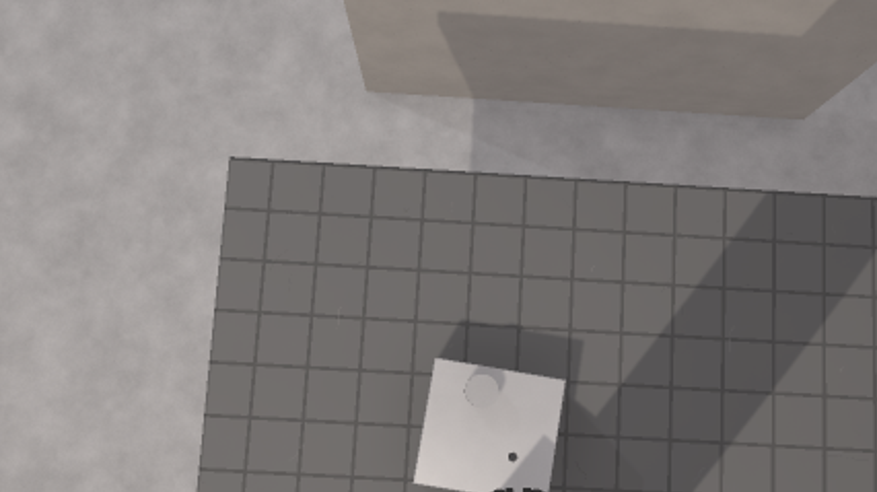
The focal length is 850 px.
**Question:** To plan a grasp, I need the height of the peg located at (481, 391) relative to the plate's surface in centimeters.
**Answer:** about 1.1 cm

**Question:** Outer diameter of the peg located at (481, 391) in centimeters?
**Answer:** about 1.9 cm

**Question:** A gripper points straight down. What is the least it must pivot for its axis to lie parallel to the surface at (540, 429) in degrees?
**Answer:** about 90 deg

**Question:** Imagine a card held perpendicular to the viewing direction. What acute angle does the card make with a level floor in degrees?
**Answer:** about 11 deg

